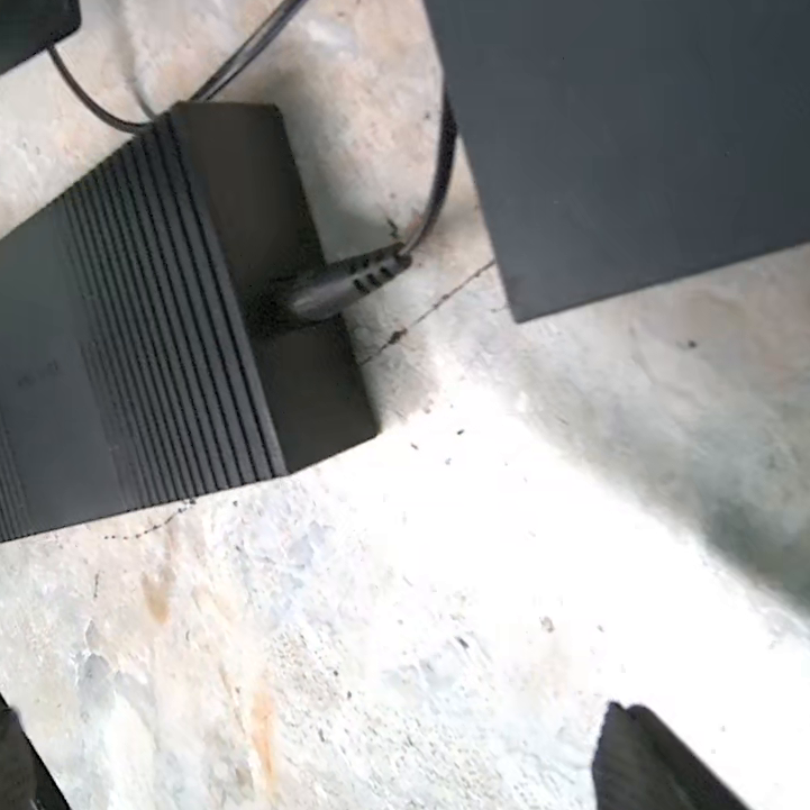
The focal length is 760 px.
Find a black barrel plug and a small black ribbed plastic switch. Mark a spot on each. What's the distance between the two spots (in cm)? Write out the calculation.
Black barrel plug: at (339, 289), depth ≈ 13.6 cm
Small black ribbed plastic switch: at (124, 319), depth ≈ 15.4 cm
Gap in the image plane ≈ 4.3 cm
Depth gap = 15.4 - 13.6 = 1.8 cm
Distance = √(gap in the image plane² + depth gap²) = √(4.3² + 1.8²) = 4.7 cm
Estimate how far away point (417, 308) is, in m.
0.14
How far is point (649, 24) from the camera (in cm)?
9.0
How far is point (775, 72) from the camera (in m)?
0.08
